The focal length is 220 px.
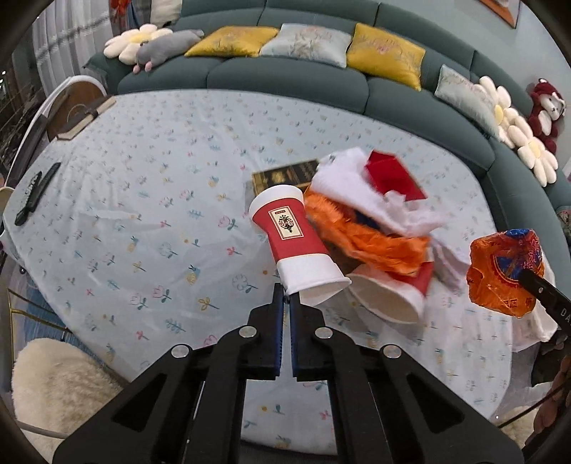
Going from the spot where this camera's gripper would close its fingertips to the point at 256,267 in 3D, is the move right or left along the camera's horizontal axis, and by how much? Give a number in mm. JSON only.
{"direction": "left", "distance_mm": 30}

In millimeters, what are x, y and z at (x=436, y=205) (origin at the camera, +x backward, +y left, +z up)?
(-303, -250, 45)

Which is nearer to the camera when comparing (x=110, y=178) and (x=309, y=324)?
(x=309, y=324)

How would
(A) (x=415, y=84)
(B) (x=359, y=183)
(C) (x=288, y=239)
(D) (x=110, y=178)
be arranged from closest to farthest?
(C) (x=288, y=239) → (B) (x=359, y=183) → (D) (x=110, y=178) → (A) (x=415, y=84)

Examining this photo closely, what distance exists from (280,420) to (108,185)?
40.1 centimetres

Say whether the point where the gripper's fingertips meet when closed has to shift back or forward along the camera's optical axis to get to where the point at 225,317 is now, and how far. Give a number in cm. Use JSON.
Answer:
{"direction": "forward", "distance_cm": 6.1}

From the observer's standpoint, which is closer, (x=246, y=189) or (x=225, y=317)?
(x=225, y=317)

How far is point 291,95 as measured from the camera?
75.4cm

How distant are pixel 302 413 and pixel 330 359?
0.141m

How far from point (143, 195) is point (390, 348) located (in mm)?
327

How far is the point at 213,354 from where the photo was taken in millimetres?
65

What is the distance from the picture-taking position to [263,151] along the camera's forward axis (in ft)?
1.076

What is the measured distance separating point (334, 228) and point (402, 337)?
141mm

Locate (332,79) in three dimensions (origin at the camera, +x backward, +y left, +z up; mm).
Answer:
(-720, -186, 616)

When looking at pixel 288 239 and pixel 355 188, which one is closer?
pixel 288 239

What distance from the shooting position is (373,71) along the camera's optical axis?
0.801m

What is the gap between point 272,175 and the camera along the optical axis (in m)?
0.275

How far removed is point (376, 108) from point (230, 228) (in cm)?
79.4

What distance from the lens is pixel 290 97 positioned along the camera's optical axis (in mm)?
760

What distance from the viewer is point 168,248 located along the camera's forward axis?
225 mm

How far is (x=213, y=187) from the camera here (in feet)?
0.915

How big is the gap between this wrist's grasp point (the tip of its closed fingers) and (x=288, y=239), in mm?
30

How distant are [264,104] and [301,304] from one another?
18.06 inches

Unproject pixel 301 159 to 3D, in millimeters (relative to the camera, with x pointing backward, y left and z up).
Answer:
(-326, -24, 111)

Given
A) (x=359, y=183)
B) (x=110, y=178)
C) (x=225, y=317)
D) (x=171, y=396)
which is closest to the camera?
(x=171, y=396)

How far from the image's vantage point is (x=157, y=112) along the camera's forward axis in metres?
0.401

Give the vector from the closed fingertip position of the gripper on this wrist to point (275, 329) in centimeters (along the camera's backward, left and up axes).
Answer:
(4.7, 0.4, -0.5)
